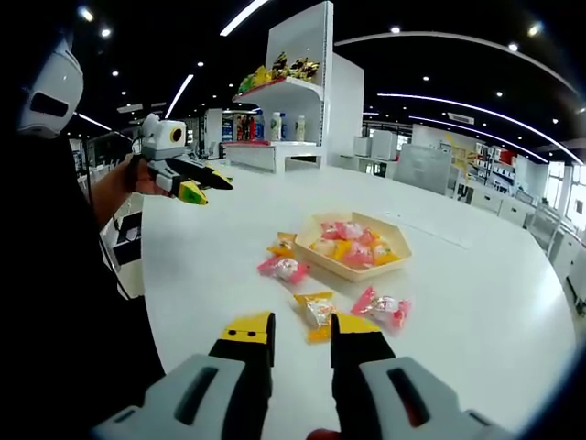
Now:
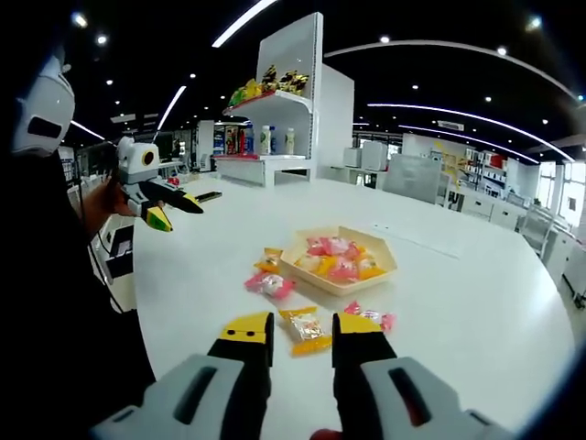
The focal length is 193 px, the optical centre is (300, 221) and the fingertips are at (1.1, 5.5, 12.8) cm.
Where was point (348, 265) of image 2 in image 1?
[363, 250]
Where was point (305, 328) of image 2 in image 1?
[321, 313]
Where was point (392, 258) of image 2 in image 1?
[406, 245]
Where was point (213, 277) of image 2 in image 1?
[225, 261]
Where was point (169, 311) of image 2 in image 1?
[180, 296]
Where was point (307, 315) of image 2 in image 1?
[323, 300]
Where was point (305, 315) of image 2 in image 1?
[321, 300]
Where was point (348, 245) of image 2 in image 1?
[362, 230]
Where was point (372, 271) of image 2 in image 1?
[386, 257]
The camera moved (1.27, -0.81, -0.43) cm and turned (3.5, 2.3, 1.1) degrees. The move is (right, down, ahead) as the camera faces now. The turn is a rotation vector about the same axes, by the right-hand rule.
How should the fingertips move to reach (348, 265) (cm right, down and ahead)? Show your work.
In image 1: (363, 250)
Lens distortion: small
With the camera's turn undone = (363, 250) rotated by (-3.5, -2.3, -1.1) degrees = (356, 261)
Disparity in x = 356 - 348 = 8 px, too small to triangulate
Depth ≈ 30.0 cm
Right of the camera ≈ 7.7 cm
Down from the camera ≈ 7.1 cm
From the fingertips = (right, down, depth) - fingertips = (7.7, 7.1, 30.0) - (1.1, 5.5, 12.8) = (6.6, 1.6, 17.2) cm
Would the fingertips close on that exact spot? no
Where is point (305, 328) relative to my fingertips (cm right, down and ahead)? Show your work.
In image 1: (321, 313)
Lens distortion: too large to triangulate
Depth ≈ 19.2 cm
Right of the camera ≈ 0.5 cm
Down from the camera ≈ 12.0 cm
From the fingertips = (right, down, depth) - fingertips = (0.5, 12.0, 19.2) - (1.1, 5.5, 12.8) = (-0.6, 6.5, 6.4) cm
Would the fingertips close on that exact spot? no
